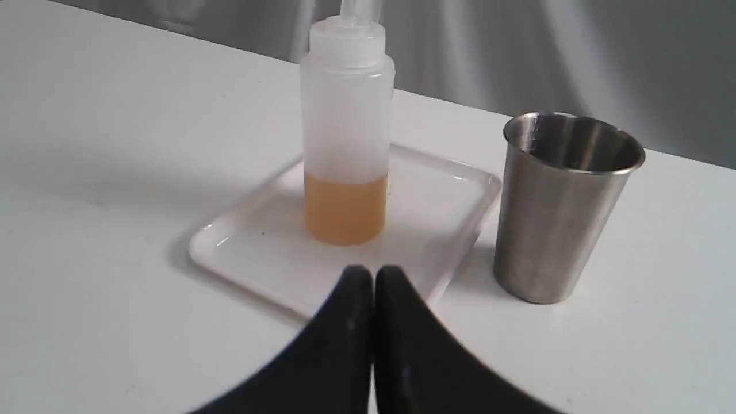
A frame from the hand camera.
The real-world distance between the surface at column 483, row 207 and the surface at column 420, row 382 is approximately 0.419 m.
For the surface at column 483, row 207 versus the surface at column 130, row 346, the deeper object is the surface at column 483, row 207.
The front-to-back separation from the surface at column 420, row 382 back to the surface at column 686, row 57 is 0.705 m.
Seen from the camera, the surface at column 552, row 52 lies at a depth of 0.858 m.
Between the surface at column 552, row 52 and the surface at column 686, row 57, the distance is 0.194 m.
Between the surface at column 186, row 126 and the surface at column 554, row 331, the one more in the foreground is the surface at column 554, row 331.
The distance separating the surface at column 130, row 346 and the surface at column 554, row 331 is roughly 0.276 m.
